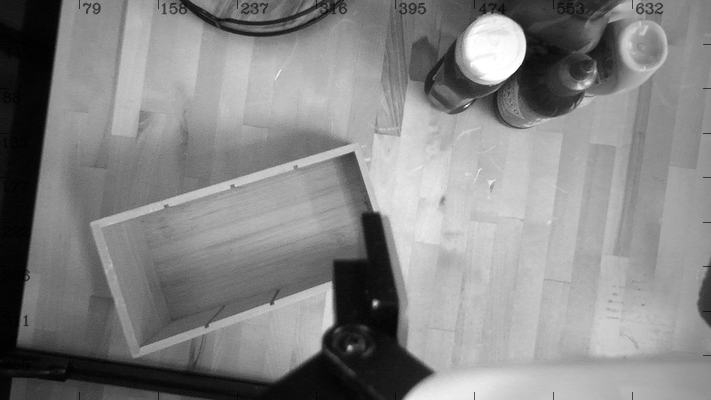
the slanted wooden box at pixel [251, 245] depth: 60.7cm.
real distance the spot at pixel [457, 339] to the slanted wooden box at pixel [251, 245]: 23.9cm.
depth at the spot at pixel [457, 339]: 62.5cm.
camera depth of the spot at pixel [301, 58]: 61.4cm.
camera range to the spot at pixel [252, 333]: 61.4cm.
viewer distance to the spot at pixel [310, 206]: 60.8cm.
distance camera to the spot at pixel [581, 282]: 62.9cm.
